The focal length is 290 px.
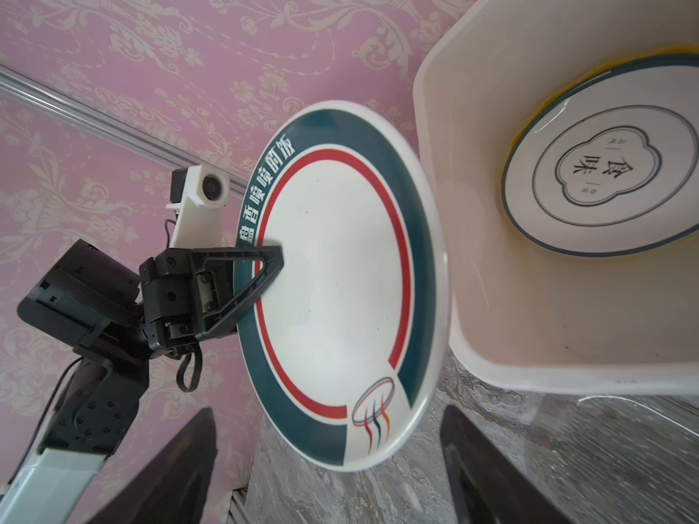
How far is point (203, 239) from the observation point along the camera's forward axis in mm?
253

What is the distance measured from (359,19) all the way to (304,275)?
0.330 meters

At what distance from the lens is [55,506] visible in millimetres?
243

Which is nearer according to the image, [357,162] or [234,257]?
[357,162]

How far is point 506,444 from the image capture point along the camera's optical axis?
344 mm

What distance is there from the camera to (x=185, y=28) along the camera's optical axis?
1.278 ft

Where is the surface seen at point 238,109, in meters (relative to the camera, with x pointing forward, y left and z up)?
(0.532, 0.209, 0.268)

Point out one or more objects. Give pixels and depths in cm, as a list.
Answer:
- white dark-rimmed plate (612, 154): 30.5 cm

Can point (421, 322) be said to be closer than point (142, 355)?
Yes

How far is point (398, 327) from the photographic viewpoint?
0.435 feet

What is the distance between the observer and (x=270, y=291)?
212mm

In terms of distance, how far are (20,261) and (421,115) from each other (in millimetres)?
752

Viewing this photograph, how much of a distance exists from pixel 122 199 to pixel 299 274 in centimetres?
67.0

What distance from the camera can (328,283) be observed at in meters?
0.176

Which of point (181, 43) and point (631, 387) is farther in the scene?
point (181, 43)

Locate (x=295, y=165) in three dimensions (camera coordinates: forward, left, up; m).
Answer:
(0.183, 0.034, 0.057)

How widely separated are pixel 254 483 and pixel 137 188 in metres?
0.704

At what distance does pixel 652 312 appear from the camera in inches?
11.30
